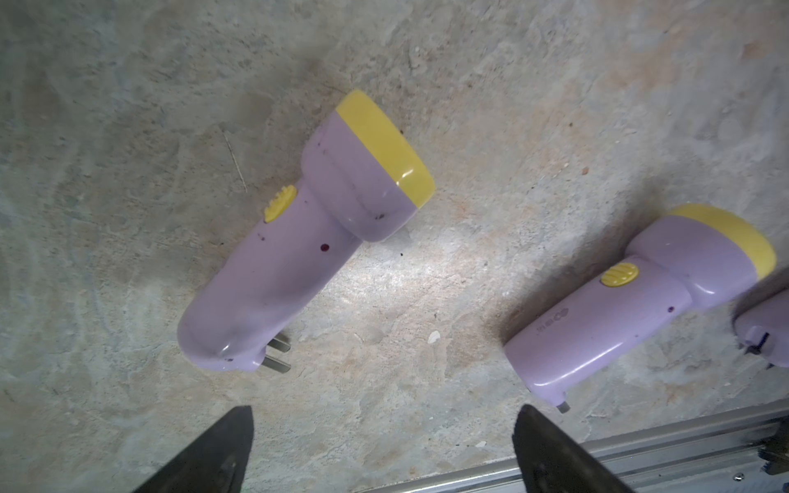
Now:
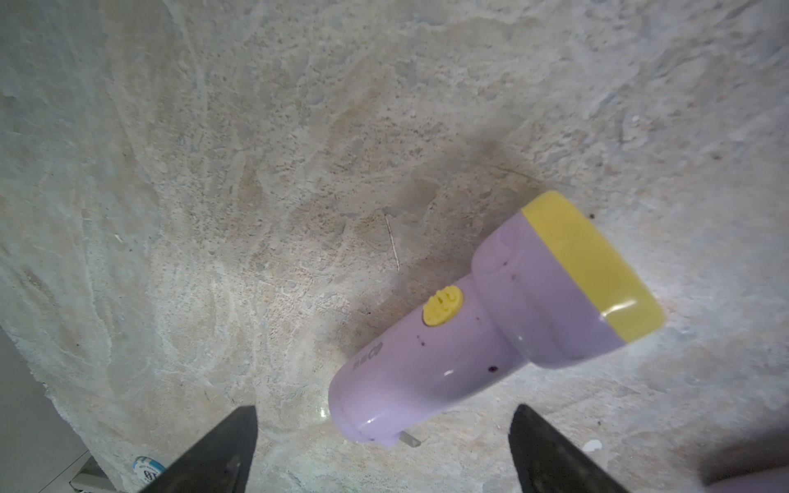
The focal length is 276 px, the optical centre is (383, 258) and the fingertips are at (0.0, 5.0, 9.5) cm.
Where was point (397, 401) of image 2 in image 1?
[248, 306]
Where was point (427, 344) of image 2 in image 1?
[267, 238]
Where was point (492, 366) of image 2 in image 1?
[323, 244]
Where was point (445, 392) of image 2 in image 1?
[292, 285]
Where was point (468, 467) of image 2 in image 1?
[344, 388]
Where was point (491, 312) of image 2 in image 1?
[316, 193]
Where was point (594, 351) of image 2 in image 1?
[394, 212]
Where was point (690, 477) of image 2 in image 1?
[496, 343]
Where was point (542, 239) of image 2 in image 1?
[347, 124]
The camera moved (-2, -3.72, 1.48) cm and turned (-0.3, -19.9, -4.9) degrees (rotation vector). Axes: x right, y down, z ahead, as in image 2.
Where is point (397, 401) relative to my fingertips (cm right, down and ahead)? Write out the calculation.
In image 1: (248, 306)
Lens distortion: small
Without the rotation = (248, 306) rotated by (0.3, 19.9, 4.9) degrees = (350, 293)
Shift in y = 293 − 401 = -108 px
Pixels from centre = 293 − 258 = 35 px
Depth = (focal length × move down − pixels from centre × move ahead) / shift = (276 × (-3.72) − 35 × 1.48) / (-108) = (-1026.72 − 51.8) / (-108) = -1078.52 / (-108) = 10.0 cm
Right of the camera ≈ 0.5 cm
Down from the camera ≈ 4.8 cm
From the fingertips = (right, down, depth) − fingertips = (0.5, 4.8, 10.0) − (0.0, 5.0, 9.5) = (0.5, -0.2, 0.5) cm
Between the fingers? maybe
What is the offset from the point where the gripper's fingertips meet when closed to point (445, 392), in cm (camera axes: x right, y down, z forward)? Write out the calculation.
In image 1: (292, 285)
Lens distortion: small
Without the rotation = (292, 285) rotated by (0.3, 19.9, 4.9) degrees = (389, 279)
Shift in y = 279 − 392 = -113 px
Pixels from centre = 279 − 258 = 21 px
Depth = (focal length × move down − pixels from centre × move ahead) / shift = (276 × (-3.72) − 21 × 1.48) / (-113) = (-1026.72 − 31.08) / (-113) = -1057.8 / (-113) = 9.4 cm
Right of the camera ≈ 2.1 cm
Down from the camera ≈ 4.3 cm
From the fingertips = (right, down, depth) − fingertips = (2.1, 4.3, 9.4) − (0.0, 5.0, 9.5) = (2.1, -0.7, -0.1) cm
Between the fingers? maybe
